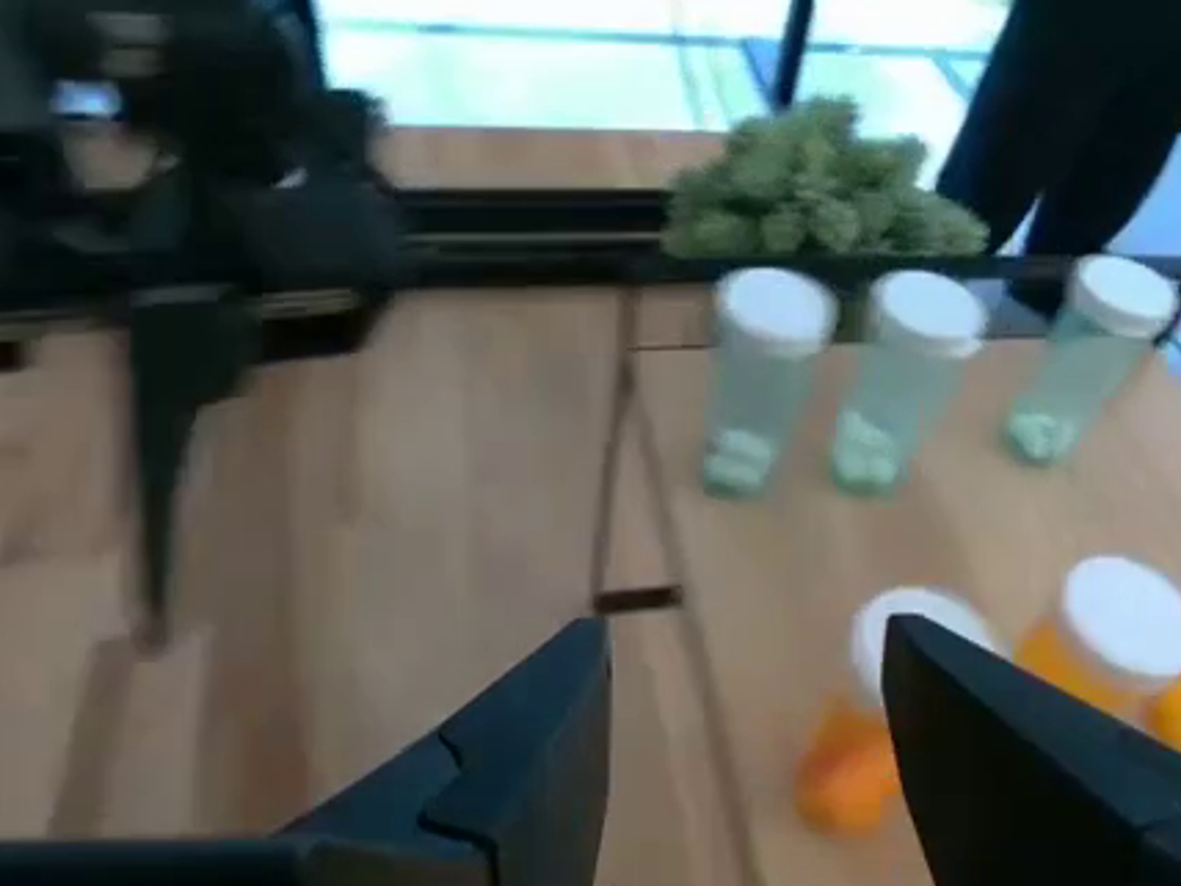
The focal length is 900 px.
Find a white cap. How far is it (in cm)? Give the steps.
Position in the image: (779, 307)
Edges: (718, 311), (834, 311)
Size in the image = 834 - 718 = 116 px
True size ≈ 2.8 cm
Distance = focal length * true size / size in the image = 900 * 2.8 / 116 = 21.7 cm
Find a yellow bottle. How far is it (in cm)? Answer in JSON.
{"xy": [1116, 638], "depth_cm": 16.1}
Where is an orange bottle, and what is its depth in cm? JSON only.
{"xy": [845, 776], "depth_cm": 18.3}
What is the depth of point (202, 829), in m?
0.31
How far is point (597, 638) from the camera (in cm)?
9.8
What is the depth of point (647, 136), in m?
0.65
